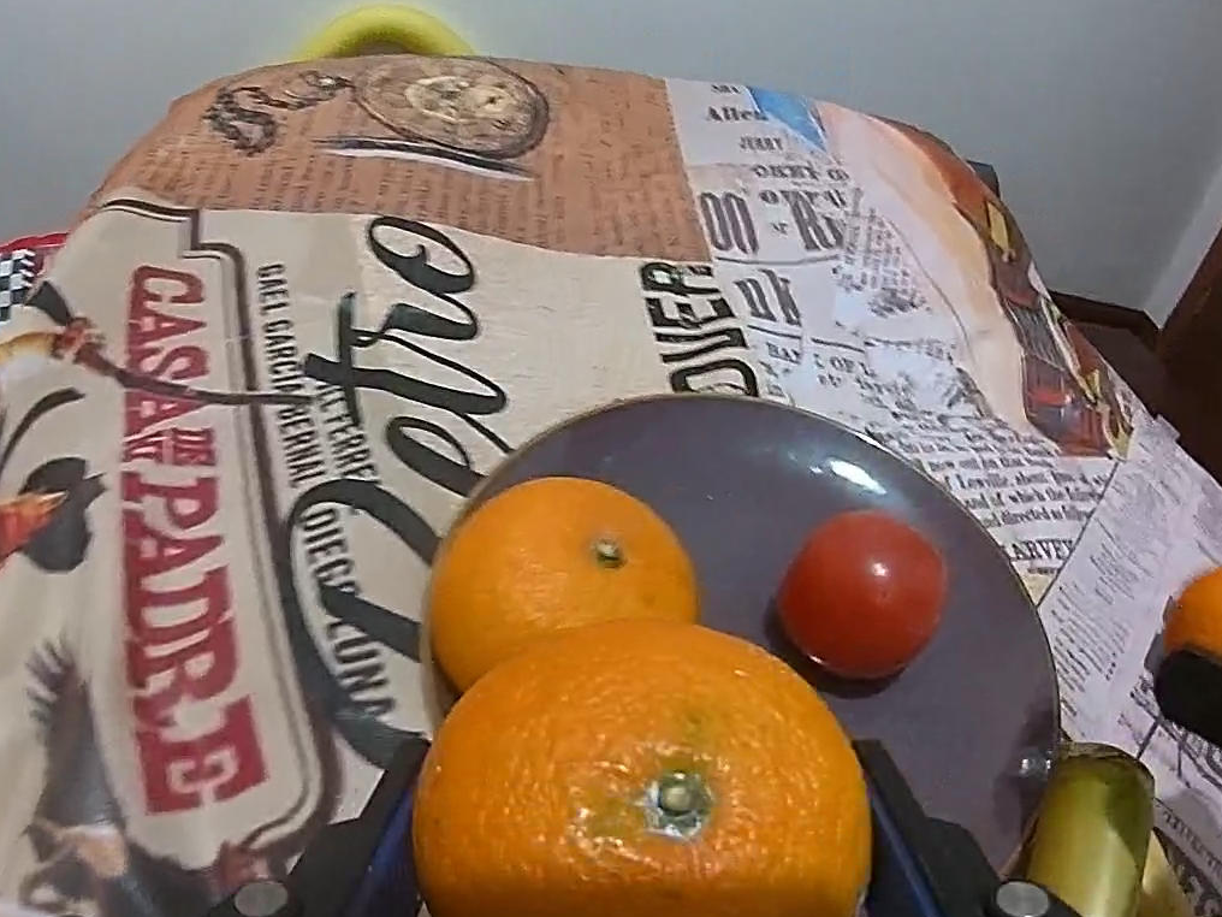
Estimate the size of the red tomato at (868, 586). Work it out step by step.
Actual size ≈ 4.9 cm
Endpoints: (825, 673), (901, 521)
Size in pixels = √((901 - 825)² + (673 - 521)²) = 170 px
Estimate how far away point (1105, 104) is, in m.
1.210
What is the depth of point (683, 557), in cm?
18.3
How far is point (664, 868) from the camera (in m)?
0.076
